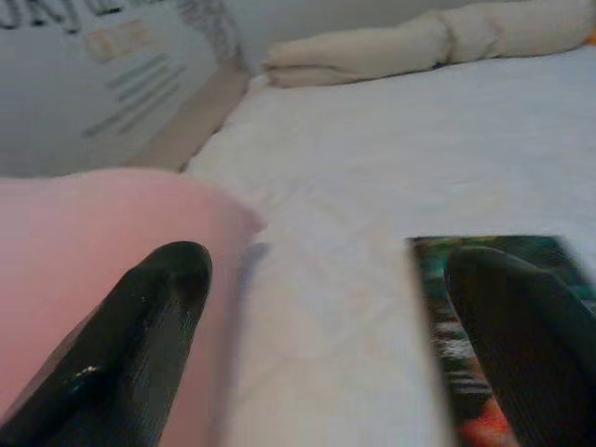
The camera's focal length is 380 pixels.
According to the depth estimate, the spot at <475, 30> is 0.993 m from the camera.
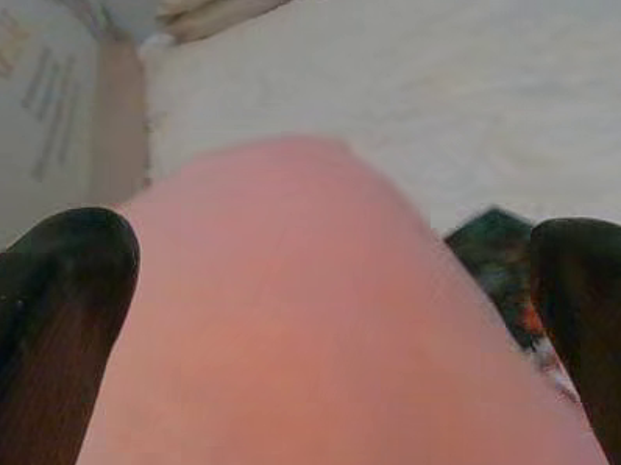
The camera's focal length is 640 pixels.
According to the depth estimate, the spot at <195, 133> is 0.833 m from the camera.
